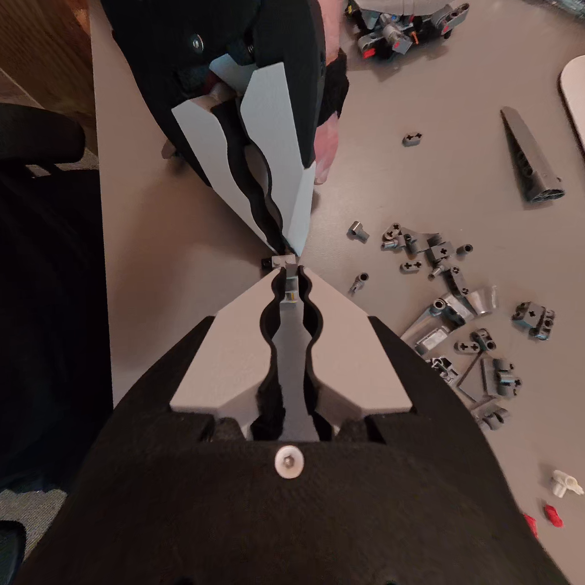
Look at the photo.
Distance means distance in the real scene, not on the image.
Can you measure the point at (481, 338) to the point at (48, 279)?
roughly 34.4 cm
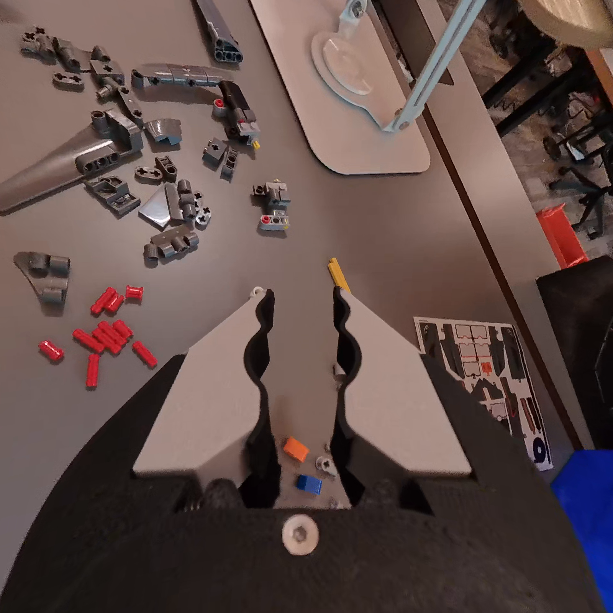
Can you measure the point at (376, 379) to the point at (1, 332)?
roughly 17.1 cm
